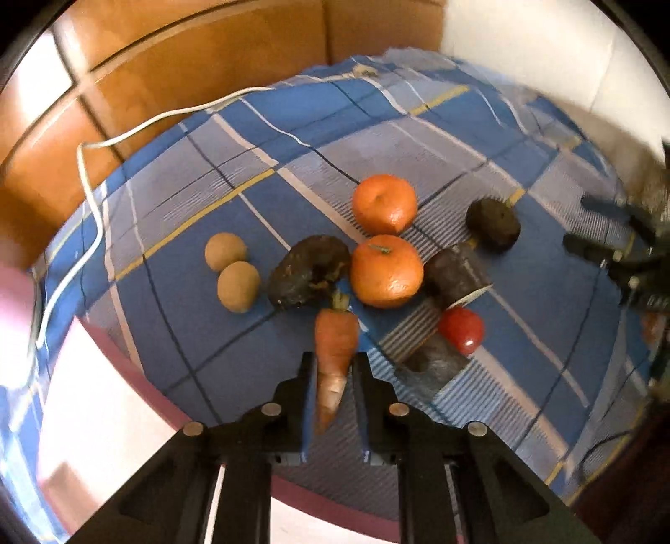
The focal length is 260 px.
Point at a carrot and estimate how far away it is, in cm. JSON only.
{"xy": [336, 329], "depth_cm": 11.7}
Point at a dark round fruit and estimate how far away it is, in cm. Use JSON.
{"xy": [492, 219], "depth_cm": 14.3}
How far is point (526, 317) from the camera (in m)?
0.133
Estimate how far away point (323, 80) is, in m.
0.275
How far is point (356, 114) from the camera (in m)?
0.236
